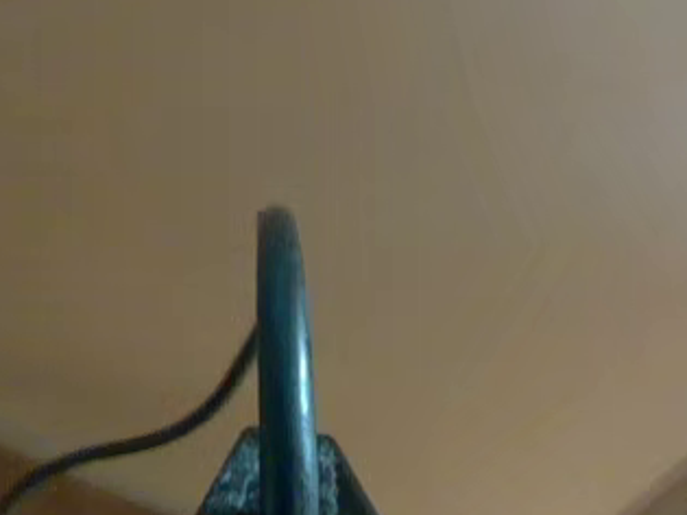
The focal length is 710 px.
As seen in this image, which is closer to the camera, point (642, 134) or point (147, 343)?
point (642, 134)

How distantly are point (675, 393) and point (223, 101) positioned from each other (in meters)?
0.35

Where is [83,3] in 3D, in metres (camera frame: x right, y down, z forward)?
(-0.135, -0.132, 0.351)

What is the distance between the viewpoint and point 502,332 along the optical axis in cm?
45.7

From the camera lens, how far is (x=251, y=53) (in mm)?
366

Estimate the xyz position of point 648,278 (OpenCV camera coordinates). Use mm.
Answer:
(182, 12, 438)

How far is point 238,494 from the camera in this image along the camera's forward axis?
7.6 cm

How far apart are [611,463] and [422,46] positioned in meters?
0.33

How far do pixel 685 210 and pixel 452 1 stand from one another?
18.4 centimetres

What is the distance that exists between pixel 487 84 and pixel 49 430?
0.37 metres

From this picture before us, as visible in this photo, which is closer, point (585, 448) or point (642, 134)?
point (642, 134)

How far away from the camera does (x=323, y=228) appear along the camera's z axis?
418 mm

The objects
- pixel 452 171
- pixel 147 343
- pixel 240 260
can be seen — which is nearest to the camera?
pixel 452 171

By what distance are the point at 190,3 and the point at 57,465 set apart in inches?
13.73

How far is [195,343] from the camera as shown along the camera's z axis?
1.502ft

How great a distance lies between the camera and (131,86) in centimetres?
37.3

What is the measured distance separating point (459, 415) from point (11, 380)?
0.30m

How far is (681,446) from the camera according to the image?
1.654ft

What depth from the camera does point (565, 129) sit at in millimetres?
390

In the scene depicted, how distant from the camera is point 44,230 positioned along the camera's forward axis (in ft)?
1.36

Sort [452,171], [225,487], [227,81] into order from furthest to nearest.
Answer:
1. [452,171]
2. [227,81]
3. [225,487]

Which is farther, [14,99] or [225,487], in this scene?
[14,99]

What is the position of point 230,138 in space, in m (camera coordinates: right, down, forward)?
(-0.064, -0.066, 0.389)
